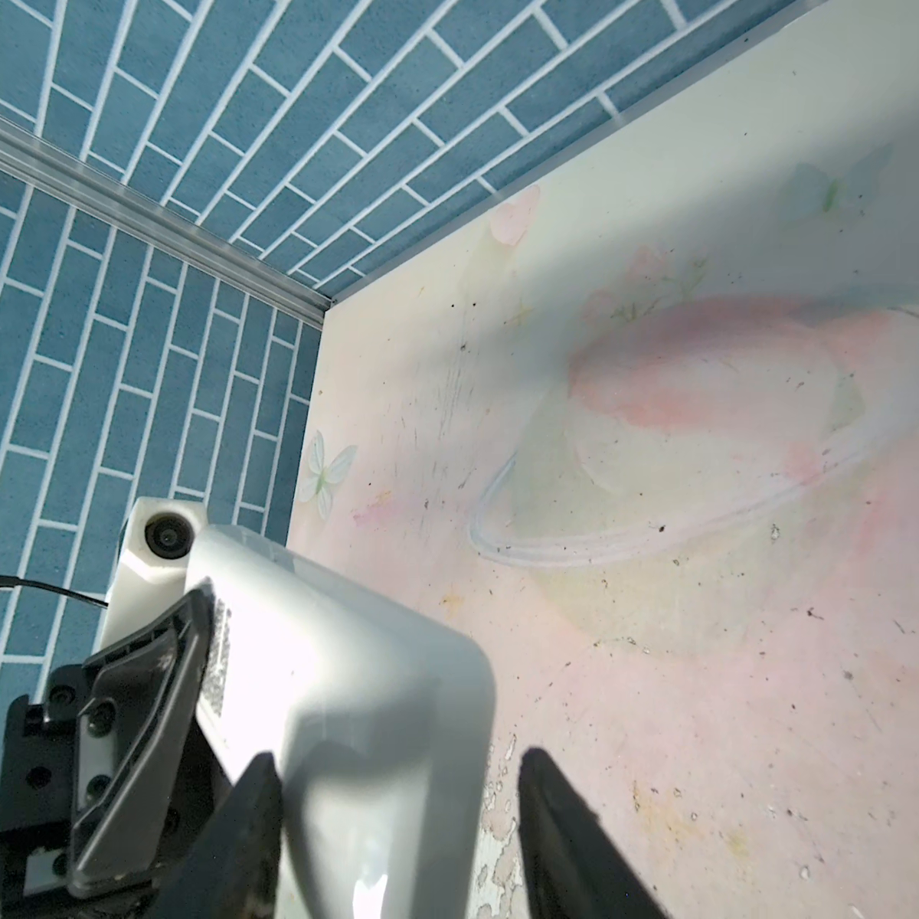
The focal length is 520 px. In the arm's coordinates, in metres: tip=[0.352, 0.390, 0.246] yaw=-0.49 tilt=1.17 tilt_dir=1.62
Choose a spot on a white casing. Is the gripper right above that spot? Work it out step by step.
White casing: at (343, 684)
Spot straight below the gripper: (388, 778)
Offset right in the picture ≈ 0.010 m (as if seen from straight overhead; perspective puts the point's pixel left of the landing spot)
Offset up in the picture ≈ 0.013 m
Picture right, in the arm's axes = (cos(yaw), sin(yaw)) = (cos(-0.49), sin(-0.49)) = (0.882, -0.471)
Picture up, in the arm's axes = (-sin(yaw), cos(yaw)) = (0.471, 0.882)
Move = offset right × picture right + offset up × picture up = 0.010 × (0.882, -0.471) + 0.013 × (0.471, 0.882) = (0.015, 0.007) m
Target = tip + move = (0.352, 0.390) + (0.015, 0.007) = (0.367, 0.397) m
Distance to move = √(0.015² + 0.007²) = 0.017 m
Lined up (within 0.02 m)? 0.017 < 0.02, so yes
